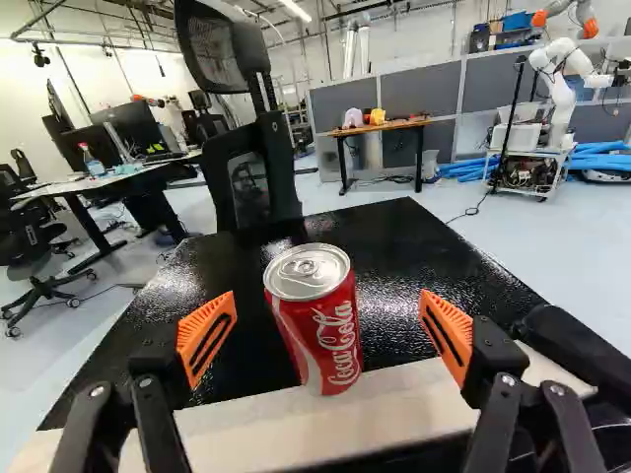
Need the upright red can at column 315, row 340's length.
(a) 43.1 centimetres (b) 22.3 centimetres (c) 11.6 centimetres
c
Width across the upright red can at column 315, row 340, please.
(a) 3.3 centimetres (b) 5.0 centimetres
b
